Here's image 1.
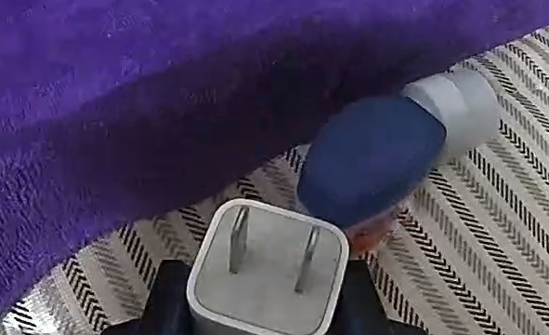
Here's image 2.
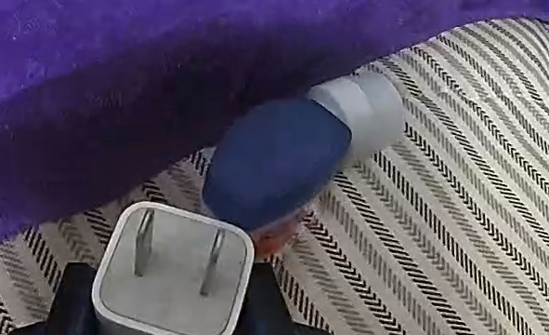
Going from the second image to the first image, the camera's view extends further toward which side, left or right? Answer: left
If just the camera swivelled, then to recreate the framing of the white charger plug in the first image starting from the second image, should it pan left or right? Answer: left
